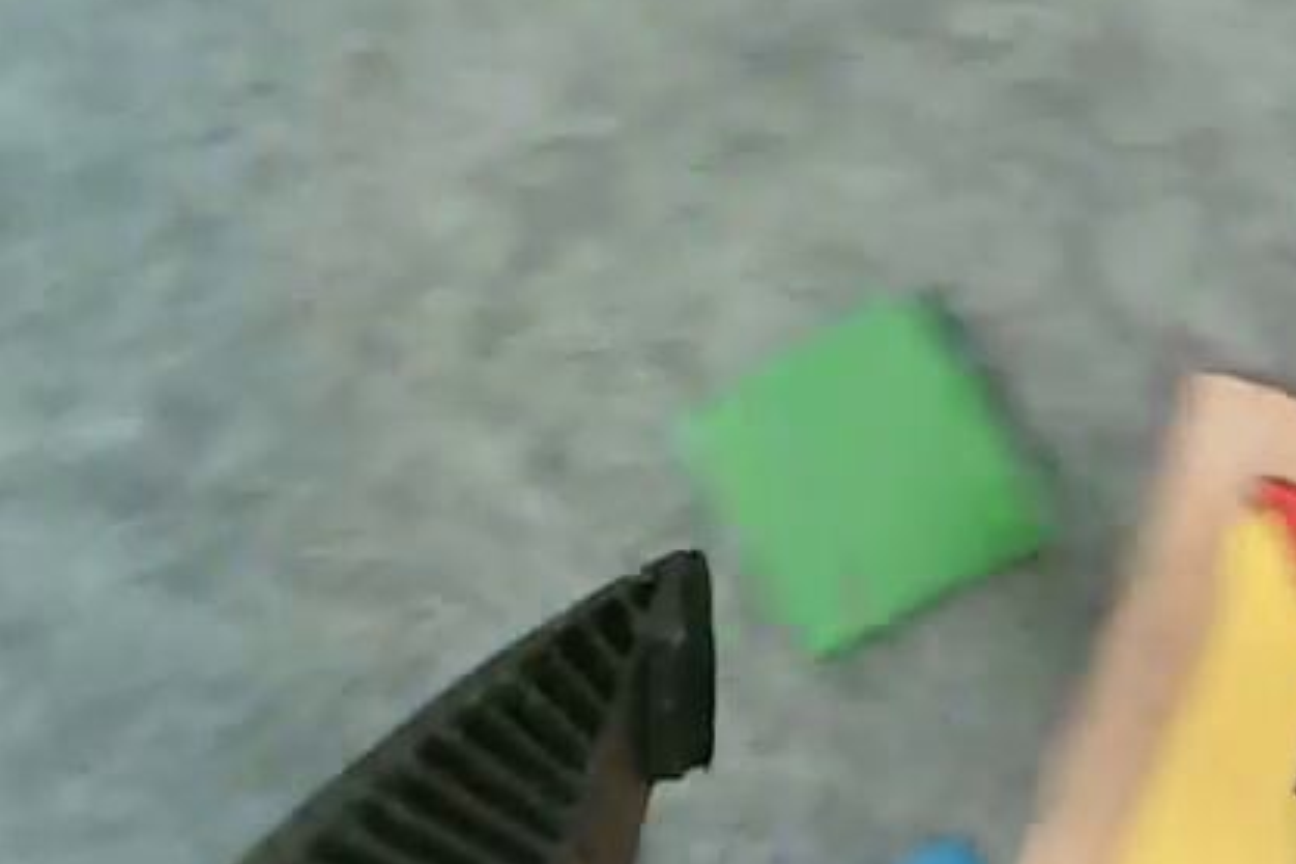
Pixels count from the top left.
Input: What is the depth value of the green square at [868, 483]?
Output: I'd estimate 19 centimetres.
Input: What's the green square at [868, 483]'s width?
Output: roughly 4 centimetres
